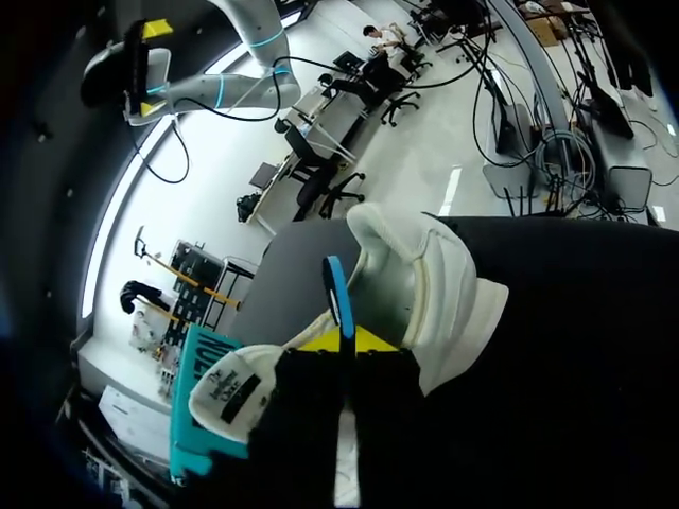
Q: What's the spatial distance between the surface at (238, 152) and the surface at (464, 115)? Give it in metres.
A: About 2.83 metres.
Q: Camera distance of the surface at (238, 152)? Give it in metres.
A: About 2.70 metres.
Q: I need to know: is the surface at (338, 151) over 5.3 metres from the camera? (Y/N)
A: N.
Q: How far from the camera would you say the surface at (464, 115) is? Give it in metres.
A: About 1.50 metres.
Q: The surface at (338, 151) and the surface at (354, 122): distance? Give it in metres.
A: About 1.01 metres.
